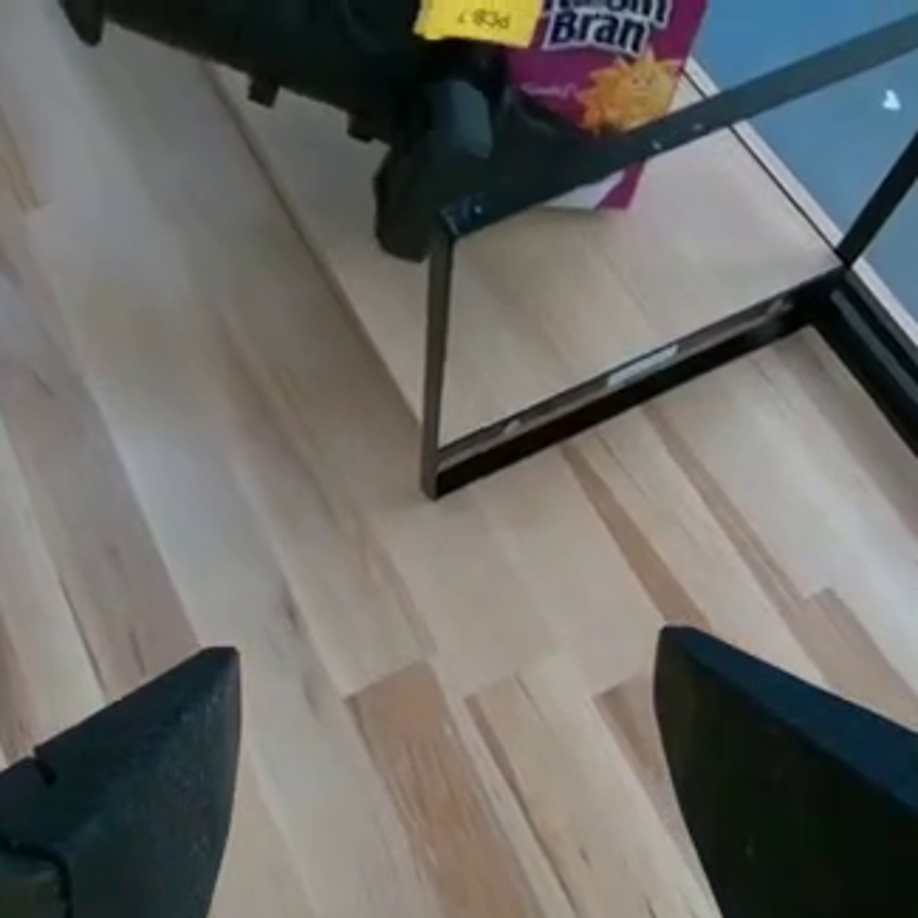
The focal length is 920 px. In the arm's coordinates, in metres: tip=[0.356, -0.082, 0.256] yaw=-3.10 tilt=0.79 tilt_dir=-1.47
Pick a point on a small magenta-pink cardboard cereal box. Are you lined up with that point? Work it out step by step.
Small magenta-pink cardboard cereal box: at (603, 66)
Where the gripper would land if lowered straight down: (430, 846)
Gap right in the image ≈ 0.068 m
Gap up in the image ≈ 0.262 m
Image right, in the arm's axes = (cos(yaw), sin(yaw)) = (cos(-3.10), sin(-3.10)) = (-0.999, -0.042)
Image up, in the arm's axes = (-sin(yaw), cos(yaw)) = (0.042, -0.999)
Move = gap right * image right + gap up * image up = 0.068 * (-0.999, -0.042) + 0.262 * (0.042, -0.999) = (-0.057, -0.265) m
New position = tip + move = (0.356, -0.082) + (-0.057, -0.265) = (0.299, -0.347) m
Length of the move = sqrt((-0.057)^2 + (-0.265)^2) = 0.271 m
Lined up (within 0.02 m)? 0.271 >= 0.02, so no
